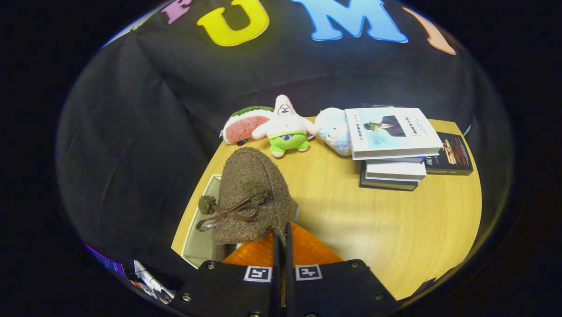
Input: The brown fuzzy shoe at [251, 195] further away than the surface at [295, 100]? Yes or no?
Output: No
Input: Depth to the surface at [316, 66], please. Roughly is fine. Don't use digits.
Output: Forty-eight centimetres
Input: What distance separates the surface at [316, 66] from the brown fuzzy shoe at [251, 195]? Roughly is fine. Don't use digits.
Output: Fifty-eight centimetres
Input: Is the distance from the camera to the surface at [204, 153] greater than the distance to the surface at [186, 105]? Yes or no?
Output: Yes
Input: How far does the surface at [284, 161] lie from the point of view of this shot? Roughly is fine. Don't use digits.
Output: Fifty-five centimetres
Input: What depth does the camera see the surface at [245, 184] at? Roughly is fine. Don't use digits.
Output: Fourteen centimetres
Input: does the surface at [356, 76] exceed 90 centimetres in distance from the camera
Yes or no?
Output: No
